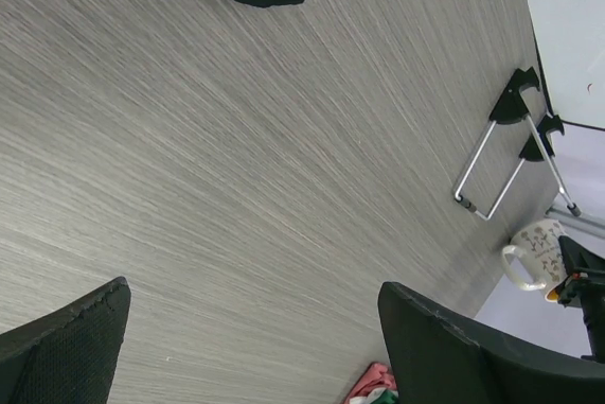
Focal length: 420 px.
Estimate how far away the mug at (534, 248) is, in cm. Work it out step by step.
True span ~ 11.6 cm
Edges: (534, 223), (534, 290)
Apparent span = 290 - 223 = 67 px
Distance = focal length * true span / apparent span = 420 * 11.6 / 67 = 72.7 cm
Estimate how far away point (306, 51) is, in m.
0.32
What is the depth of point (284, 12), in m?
0.29
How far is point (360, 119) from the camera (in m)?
0.39
